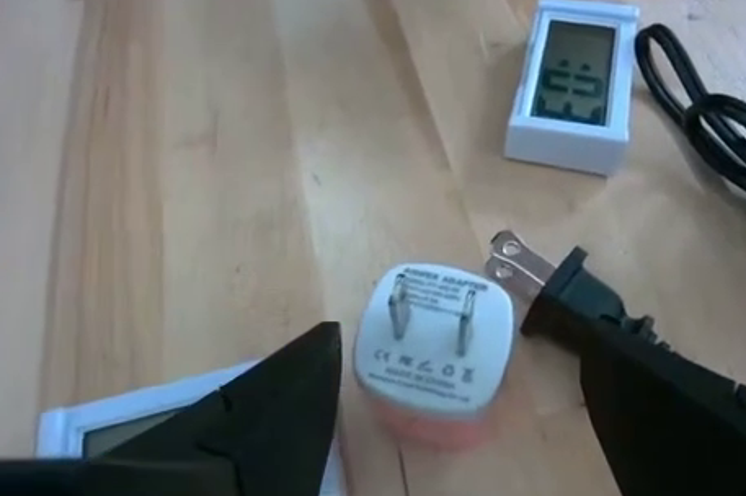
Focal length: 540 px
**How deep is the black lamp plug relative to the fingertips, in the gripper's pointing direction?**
2.0 cm

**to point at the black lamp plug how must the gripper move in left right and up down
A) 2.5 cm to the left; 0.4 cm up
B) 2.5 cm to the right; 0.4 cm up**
B) 2.5 cm to the right; 0.4 cm up

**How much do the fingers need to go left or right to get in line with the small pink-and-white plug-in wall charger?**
0.9 cm to the left

